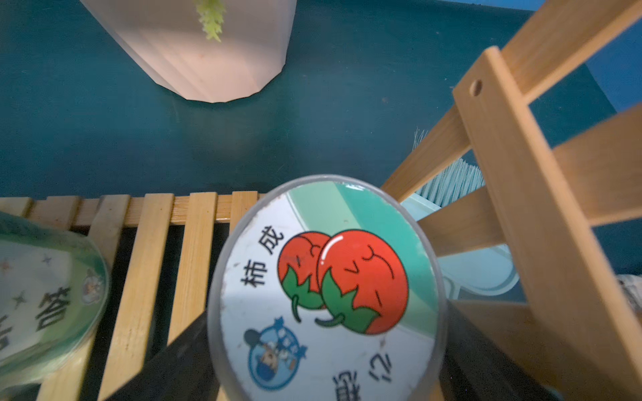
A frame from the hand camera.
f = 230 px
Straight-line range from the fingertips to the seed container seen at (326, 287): 28 millimetres.
